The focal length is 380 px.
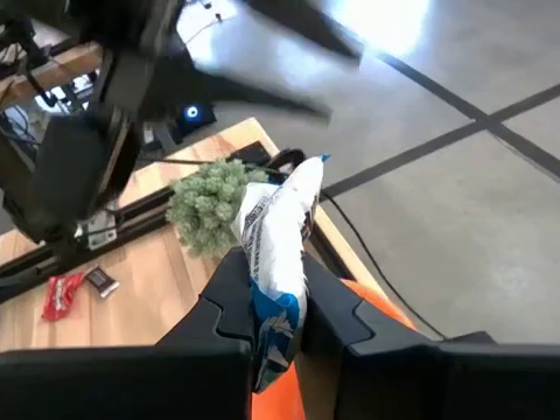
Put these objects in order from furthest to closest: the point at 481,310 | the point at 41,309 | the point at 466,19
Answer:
the point at 466,19
the point at 481,310
the point at 41,309

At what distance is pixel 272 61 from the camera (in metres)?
2.751

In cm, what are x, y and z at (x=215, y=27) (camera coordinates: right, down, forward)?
(-60.6, -170.1, 346.5)

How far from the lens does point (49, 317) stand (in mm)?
566

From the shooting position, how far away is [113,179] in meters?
0.180

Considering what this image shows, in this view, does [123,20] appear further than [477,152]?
No

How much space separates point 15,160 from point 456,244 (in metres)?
1.412

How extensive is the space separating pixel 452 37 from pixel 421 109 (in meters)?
0.730

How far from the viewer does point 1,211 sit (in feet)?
7.404

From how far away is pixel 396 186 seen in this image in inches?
66.74

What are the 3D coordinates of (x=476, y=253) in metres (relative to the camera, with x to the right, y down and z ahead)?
(0.694, 0.155, 1.409)

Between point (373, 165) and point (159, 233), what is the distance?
53.70 inches

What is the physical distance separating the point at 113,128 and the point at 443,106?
2.096 meters

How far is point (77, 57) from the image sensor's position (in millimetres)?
1334

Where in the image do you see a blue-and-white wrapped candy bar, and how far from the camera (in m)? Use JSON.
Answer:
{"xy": [275, 252], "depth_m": 0.085}

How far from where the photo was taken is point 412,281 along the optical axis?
1385 mm

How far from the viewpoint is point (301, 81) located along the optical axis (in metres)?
2.473

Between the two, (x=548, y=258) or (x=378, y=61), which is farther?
(x=378, y=61)
